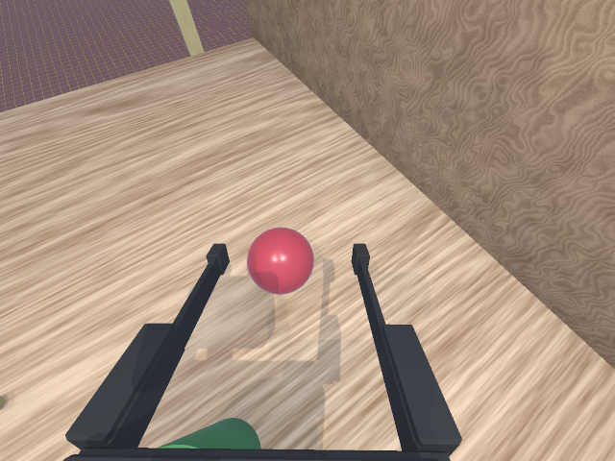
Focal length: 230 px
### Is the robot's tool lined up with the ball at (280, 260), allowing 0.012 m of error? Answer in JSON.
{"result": false}

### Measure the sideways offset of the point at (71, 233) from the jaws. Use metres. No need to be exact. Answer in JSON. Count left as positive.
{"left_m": 0.27}

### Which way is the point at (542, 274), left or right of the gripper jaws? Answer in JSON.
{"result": "right"}

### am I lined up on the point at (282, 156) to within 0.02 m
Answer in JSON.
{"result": false}

